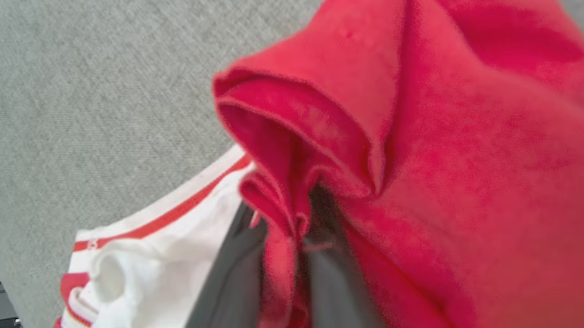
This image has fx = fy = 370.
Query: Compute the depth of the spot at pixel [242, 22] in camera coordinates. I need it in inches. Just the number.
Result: 4.5
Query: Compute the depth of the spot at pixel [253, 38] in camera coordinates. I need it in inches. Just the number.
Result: 4.5
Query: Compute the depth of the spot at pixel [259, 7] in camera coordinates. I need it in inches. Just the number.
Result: 4.4
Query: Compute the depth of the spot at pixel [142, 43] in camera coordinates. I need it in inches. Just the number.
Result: 5.0
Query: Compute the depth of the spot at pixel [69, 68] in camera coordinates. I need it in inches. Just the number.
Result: 5.6
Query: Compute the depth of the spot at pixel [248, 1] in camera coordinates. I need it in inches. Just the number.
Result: 4.5
